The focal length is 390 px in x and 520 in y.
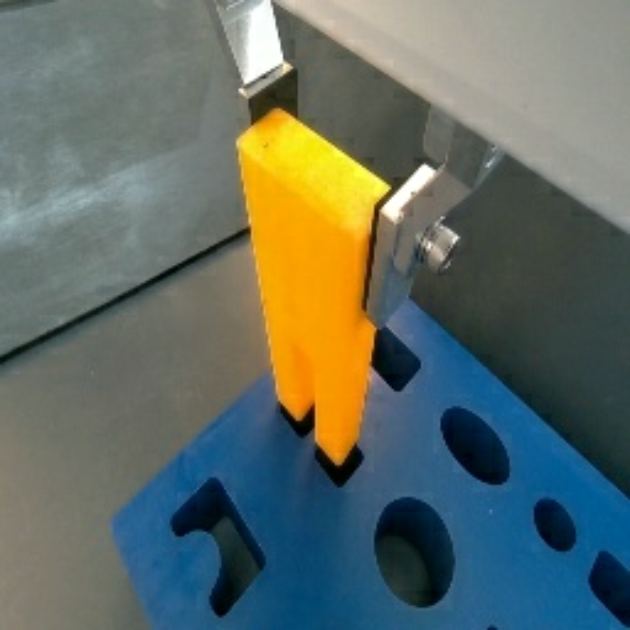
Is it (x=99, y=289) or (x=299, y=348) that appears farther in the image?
(x=99, y=289)

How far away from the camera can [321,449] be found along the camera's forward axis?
9.16 inches

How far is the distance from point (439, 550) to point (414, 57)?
0.213m

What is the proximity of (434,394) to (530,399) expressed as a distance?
0.085m

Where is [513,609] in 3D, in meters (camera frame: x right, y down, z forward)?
(0.104, 0.112, 0.194)

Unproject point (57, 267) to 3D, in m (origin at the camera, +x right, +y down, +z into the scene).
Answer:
(-0.220, -0.032, 0.335)

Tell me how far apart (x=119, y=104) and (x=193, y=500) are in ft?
0.954

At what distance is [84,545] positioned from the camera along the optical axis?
252mm

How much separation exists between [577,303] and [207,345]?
0.277m

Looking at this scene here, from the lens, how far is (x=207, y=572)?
199mm

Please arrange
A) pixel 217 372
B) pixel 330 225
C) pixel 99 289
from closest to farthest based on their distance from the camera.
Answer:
pixel 330 225 → pixel 217 372 → pixel 99 289

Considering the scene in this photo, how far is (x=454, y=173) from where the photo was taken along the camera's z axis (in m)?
0.097

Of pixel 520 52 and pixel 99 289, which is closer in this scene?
pixel 520 52

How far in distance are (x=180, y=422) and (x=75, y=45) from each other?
276 millimetres

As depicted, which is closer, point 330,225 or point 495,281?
point 330,225

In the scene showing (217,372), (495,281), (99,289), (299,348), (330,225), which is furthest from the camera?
(99,289)

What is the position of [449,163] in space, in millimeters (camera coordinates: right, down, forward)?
(36, -29, 97)

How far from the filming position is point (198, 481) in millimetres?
224

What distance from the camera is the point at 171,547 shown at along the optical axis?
0.205m

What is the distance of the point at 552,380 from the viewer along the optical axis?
267mm

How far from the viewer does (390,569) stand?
0.806 ft

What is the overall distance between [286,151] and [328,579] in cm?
16.3

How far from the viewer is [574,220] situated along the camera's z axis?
24.0cm
